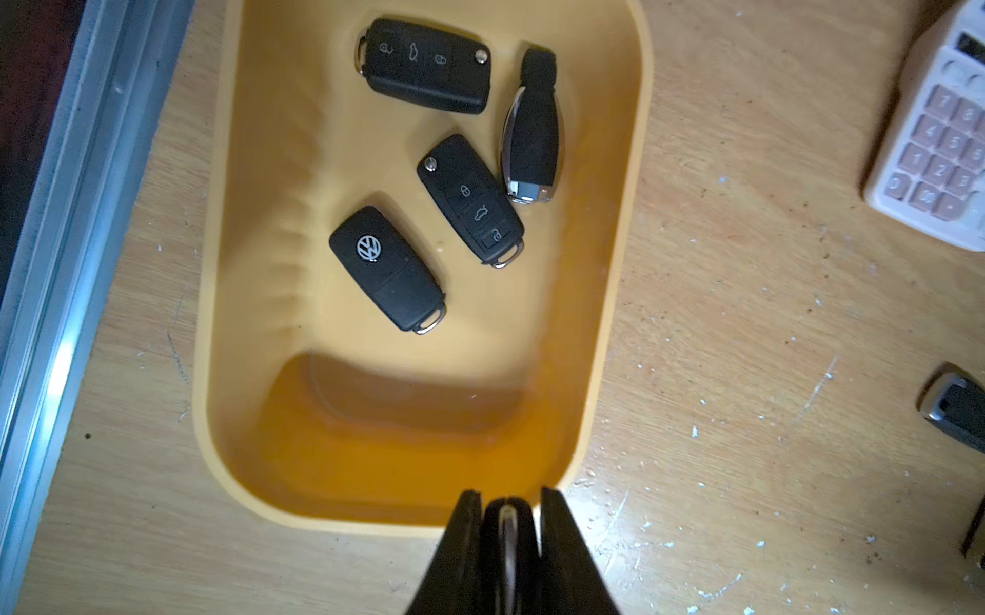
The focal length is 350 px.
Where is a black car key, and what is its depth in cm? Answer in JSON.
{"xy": [385, 265], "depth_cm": 18.9}
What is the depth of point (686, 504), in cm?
25.6
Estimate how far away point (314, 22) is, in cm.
16.3
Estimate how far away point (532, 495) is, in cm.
17.0
